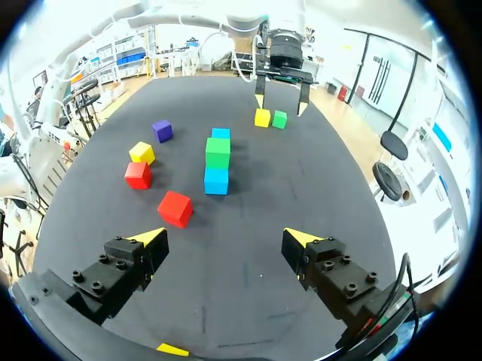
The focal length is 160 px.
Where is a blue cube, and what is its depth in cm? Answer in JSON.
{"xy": [216, 178], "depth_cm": 20.1}
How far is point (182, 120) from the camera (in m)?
0.337
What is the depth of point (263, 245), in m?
0.176
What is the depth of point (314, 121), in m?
0.400
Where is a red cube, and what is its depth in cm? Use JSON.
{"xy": [138, 176], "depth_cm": 19.1}
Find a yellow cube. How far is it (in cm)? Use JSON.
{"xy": [143, 152], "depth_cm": 22.0}
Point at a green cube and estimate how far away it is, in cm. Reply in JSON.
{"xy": [218, 147], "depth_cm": 19.4}
